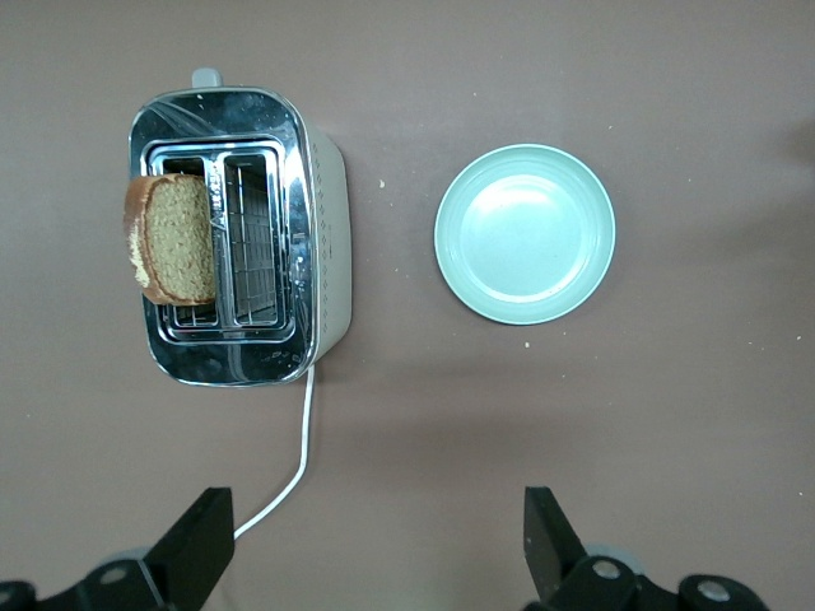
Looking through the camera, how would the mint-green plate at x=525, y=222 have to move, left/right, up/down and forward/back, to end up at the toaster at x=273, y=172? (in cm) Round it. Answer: 24 centimeters left, then 1 centimeter up, then 17 centimeters back
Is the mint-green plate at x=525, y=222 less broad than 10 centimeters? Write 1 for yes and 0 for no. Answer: 0
